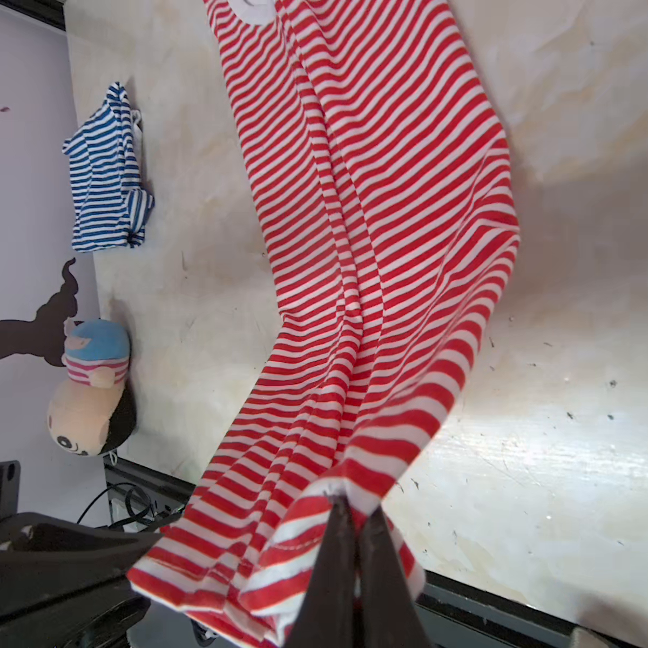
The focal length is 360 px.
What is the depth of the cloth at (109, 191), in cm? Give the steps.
Physical size ≈ 17.5 cm
Edge pixels: (101, 106), (115, 246)
Apparent size = √((115 − 101)² + (246 − 106)²) = 141 px
Distance = focal length × physical size / apparent size = 360 × 17.5 / 141 = 44.7 cm
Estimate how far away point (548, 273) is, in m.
0.189
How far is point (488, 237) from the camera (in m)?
0.191
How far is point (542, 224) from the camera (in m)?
0.190
